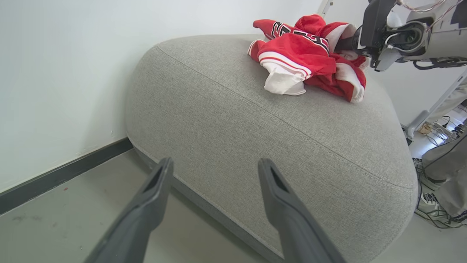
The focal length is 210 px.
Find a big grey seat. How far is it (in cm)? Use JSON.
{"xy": [241, 121], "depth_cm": 32.8}
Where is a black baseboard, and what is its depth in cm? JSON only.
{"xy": [31, 189], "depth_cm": 40.8}
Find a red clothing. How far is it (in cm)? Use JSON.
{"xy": [306, 56], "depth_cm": 32.1}
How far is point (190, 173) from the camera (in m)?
0.411
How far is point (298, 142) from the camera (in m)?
0.305
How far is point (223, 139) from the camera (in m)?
0.345
